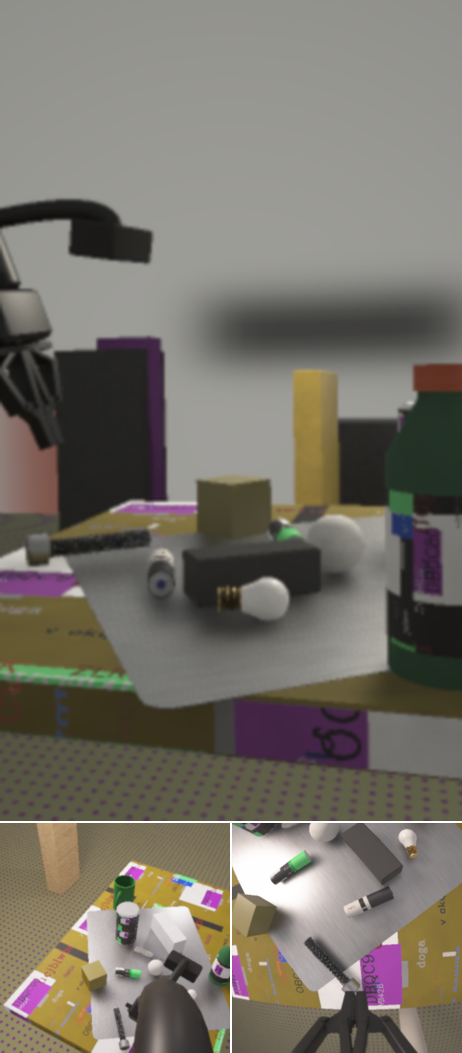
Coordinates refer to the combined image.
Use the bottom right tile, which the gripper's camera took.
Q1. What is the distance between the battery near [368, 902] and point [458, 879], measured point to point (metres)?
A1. 0.135 metres or so.

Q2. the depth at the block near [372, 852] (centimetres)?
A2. Estimated at 18.0 centimetres.

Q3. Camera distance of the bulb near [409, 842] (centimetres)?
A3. I'd estimate 17.6 centimetres.

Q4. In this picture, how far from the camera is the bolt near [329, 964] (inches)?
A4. The camera is 8.9 inches from the bolt near [329, 964].

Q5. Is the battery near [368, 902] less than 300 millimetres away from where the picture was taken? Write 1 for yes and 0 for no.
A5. 1

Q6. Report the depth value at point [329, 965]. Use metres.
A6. It's 0.226 metres away.

